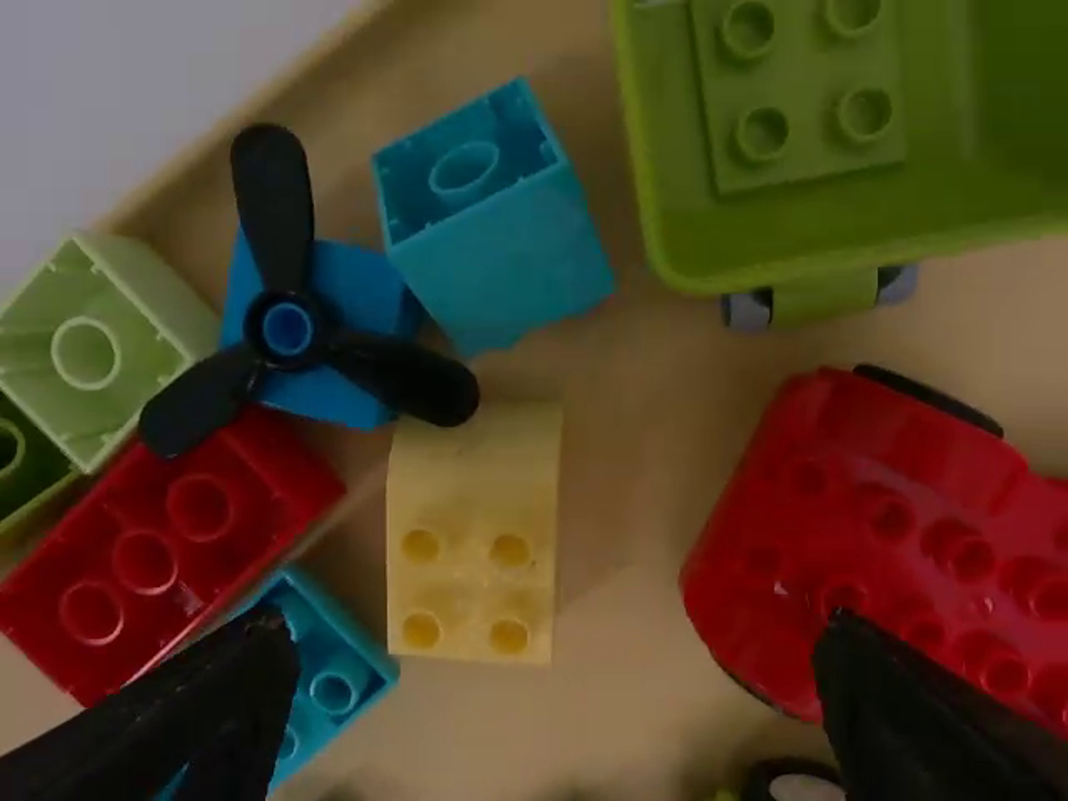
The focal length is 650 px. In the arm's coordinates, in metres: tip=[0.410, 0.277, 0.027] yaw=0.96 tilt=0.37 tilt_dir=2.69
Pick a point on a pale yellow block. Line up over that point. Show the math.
Pale yellow block: at (473, 534)
Going straight down, the gripper lands at: (559, 583)
Error right in the image ≈ -0.015 m
Error up in the image ≈ 0.009 m
Image right, in the arm's axes = (cos(yaw), sin(yaw)) = (cos(0.96), sin(0.96)) = (0.574, 0.819)
Image up, in the arm's axes = (-sin(yaw), cos(yaw)) = (-0.819, 0.574)
Move = error right × image right + error up × image up = -0.015 × (0.574, 0.819) + 0.009 × (-0.819, 0.574) = (-0.016, -0.007) m
New position = tip + move = (0.410, 0.277) + (-0.016, -0.007) = (0.394, 0.270) m
Length of the move = √((-0.016)² + (-0.007)²) = 0.017 m
Lined up already (within 0.02 m)? 0.017 < 0.02, so yes
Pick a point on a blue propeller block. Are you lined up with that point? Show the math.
Blue propeller block: at (287, 327)
Going straight down, the gripper lands at: (559, 583)
Error right in the image ≈ -0.046 m
Error up in the image ≈ 0.046 m
Image right, in the arm's axes = (cos(yaw), sin(yaw)) = (cos(0.96), sin(0.96)) = (0.574, 0.819)
Image up, in the arm's axes = (-sin(yaw), cos(yaw)) = (-0.819, 0.574)
Move = error right × image right + error up × image up = -0.046 × (0.574, 0.819) + 0.046 × (-0.819, 0.574) = (-0.064, -0.011) m
New position = tip + move = (0.410, 0.277) + (-0.064, -0.011) = (0.346, 0.266) m
Length of the move = √((-0.064)² + (-0.011)²) = 0.065 m
Lined up (within 0.02 m)? 0.065 ≥ 0.02, so no
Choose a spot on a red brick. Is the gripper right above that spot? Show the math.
Red brick: at (157, 559)
Going straight down, the gripper lands at: (559, 583)
Error right in the image ≈ -0.077 m
Error up in the image ≈ 0.002 m
Image right, in the arm's axes = (cos(yaw), sin(yaw)) = (cos(0.96), sin(0.96)) = (0.574, 0.819)
Image up, in the arm's axes = (-sin(yaw), cos(yaw)) = (-0.819, 0.574)
Move = error right × image right + error up × image up = -0.077 × (0.574, 0.819) + 0.002 × (-0.819, 0.574) = (-0.046, -0.062) m
New position = tip + move = (0.410, 0.277) + (-0.046, -0.062) = (0.364, 0.215) m
Length of the move = √((-0.046)² + (-0.062)²) = 0.077 m
Lined up (within 0.02 m)? 0.077 ≥ 0.02, so no
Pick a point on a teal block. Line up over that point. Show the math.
Teal block: at (498, 226)
Going straight down, the gripper lands at: (559, 583)
Error right in the image ≈ -0.008 m
Error up in the image ≈ 0.063 m
Image right, in the arm's axes = (cos(yaw), sin(yaw)) = (cos(0.96), sin(0.96)) = (0.574, 0.819)
Image up, in the arm's axes = (-sin(yaw), cos(yaw)) = (-0.819, 0.574)
Move = error right × image right + error up × image up = -0.008 × (0.574, 0.819) + 0.063 × (-0.819, 0.574) = (-0.056, 0.030) m
New position = tip + move = (0.410, 0.277) + (-0.056, 0.030) = (0.354, 0.307) m
Length of the move = √((-0.056)² + 0.030²) = 0.064 m
Lined up already (within 0.02 m)? 0.064 ≥ 0.02, so no
